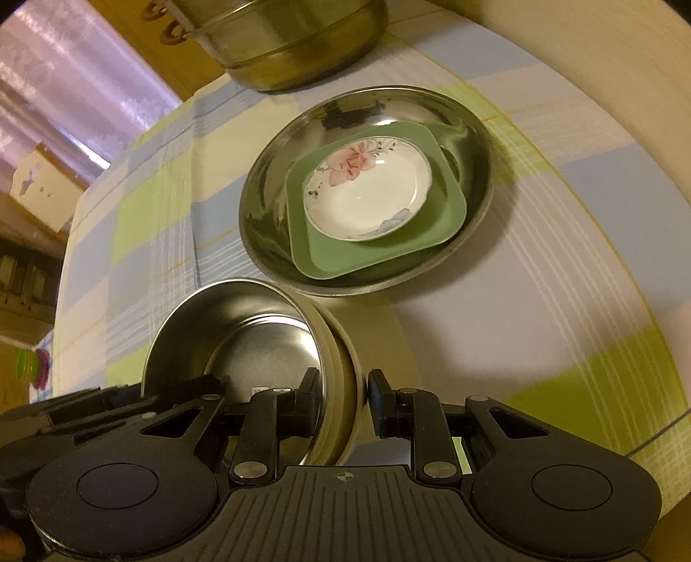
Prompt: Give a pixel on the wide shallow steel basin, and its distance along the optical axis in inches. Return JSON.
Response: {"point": [475, 129], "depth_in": 8.2}

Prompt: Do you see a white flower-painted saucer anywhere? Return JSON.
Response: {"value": true}

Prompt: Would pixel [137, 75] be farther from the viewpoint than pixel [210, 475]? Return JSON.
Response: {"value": true}

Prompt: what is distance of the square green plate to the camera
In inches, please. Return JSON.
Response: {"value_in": 10.0}

